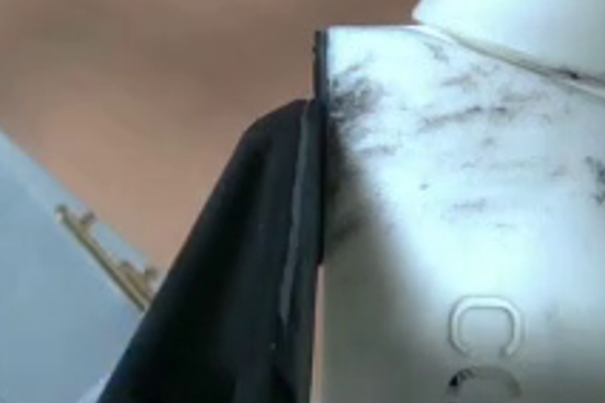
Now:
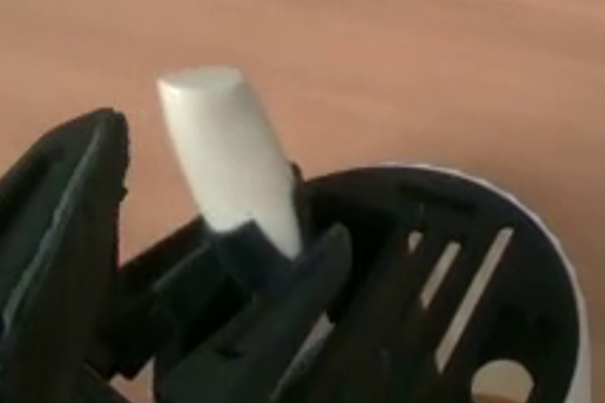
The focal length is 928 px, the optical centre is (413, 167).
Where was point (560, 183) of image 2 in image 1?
out of view
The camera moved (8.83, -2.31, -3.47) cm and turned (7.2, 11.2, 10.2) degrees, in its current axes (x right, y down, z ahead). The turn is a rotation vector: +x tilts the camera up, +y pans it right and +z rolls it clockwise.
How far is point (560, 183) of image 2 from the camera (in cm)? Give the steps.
Same point in image 1: out of view, so can't triangulate
Depth by eye ≈ 62.6 cm
